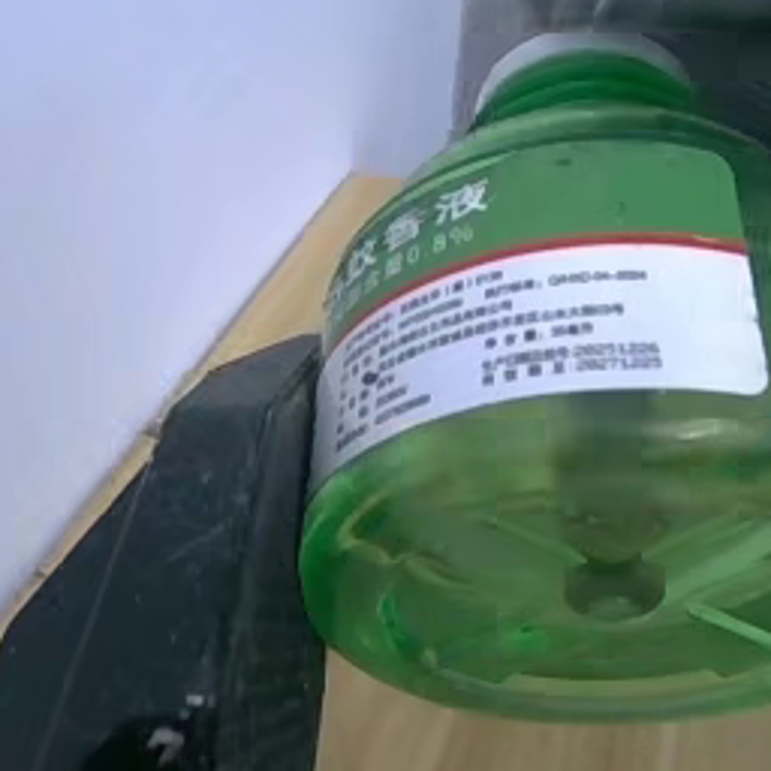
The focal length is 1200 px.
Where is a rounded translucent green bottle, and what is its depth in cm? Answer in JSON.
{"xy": [621, 486], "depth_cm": 6.6}
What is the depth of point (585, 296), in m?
0.069
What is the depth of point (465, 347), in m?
0.070
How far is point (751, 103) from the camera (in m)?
0.099
